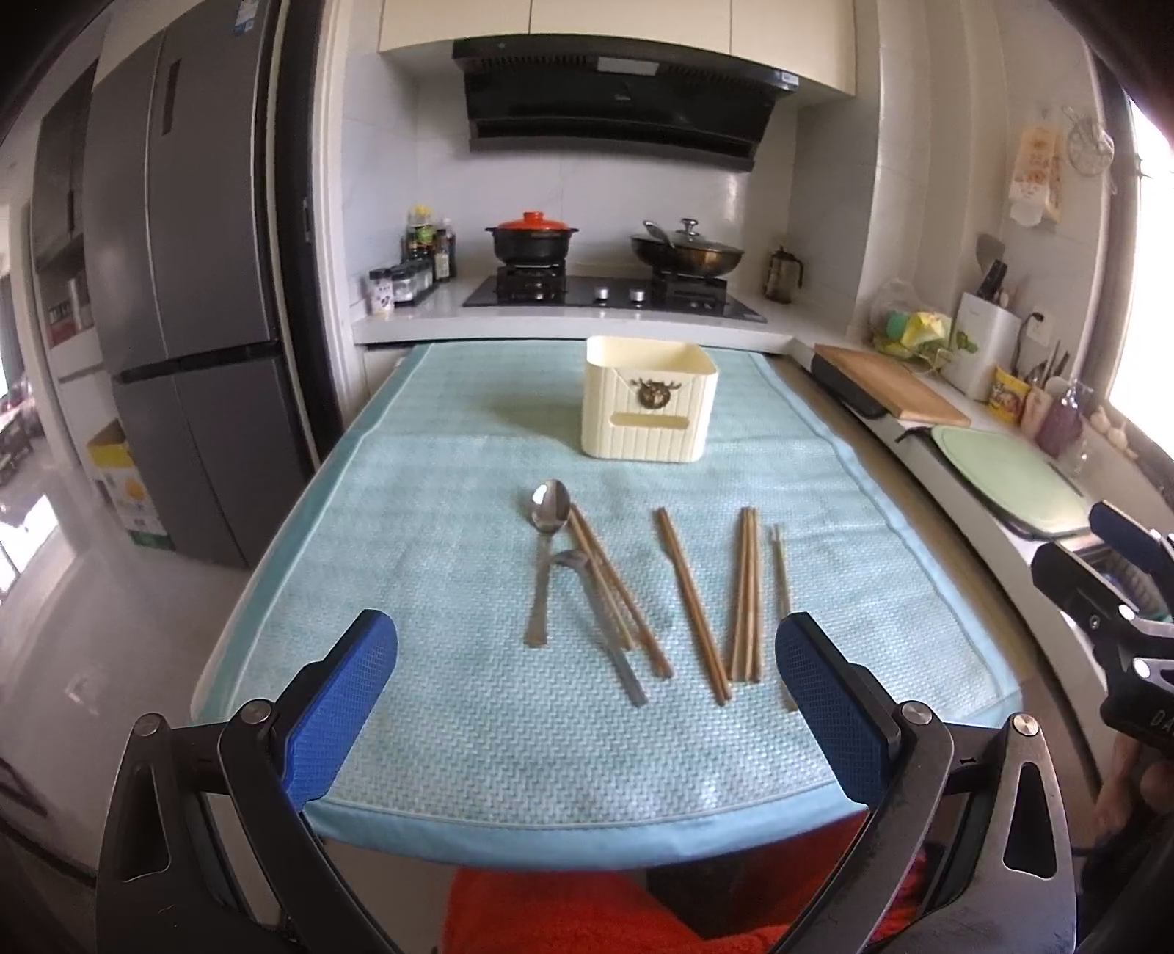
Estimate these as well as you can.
Q1. In the picture, is moving to the fridge near [210, 412] from the centre a move towards or away from the right edge?
A1. Away from

Q2. If the camera had to dodge the fridge near [210, 412], which way should it dodge, left or right?
A2. Right

